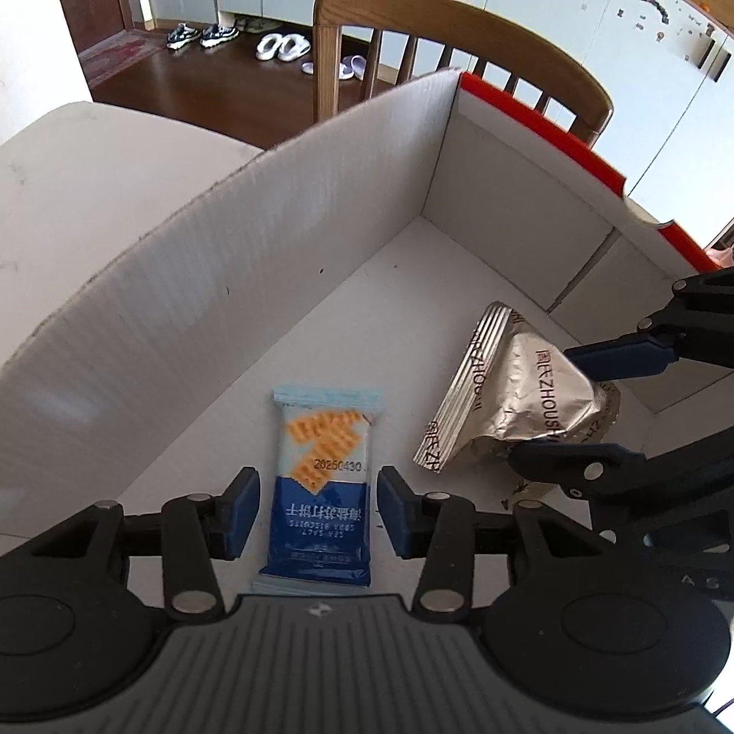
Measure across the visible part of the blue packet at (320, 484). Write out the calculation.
Actual span ≈ 3.9 cm
Edges: (275, 482), (368, 488)
Span in the image = √((368 − 275)² + (488 − 482)²) = 93 px
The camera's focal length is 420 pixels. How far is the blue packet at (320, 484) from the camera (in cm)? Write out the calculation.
Depth = focal length × actual span ÷ span in the image = 420 × 3.9 ÷ 93 = 17.6 cm
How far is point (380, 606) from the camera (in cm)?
5.9
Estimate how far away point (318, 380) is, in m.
0.204
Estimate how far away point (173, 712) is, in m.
0.036
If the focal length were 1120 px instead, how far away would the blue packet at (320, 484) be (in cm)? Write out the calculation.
Depth = focal length × actual span ÷ span in the image = 1120 × 3.9 ÷ 93 = 47.0 cm
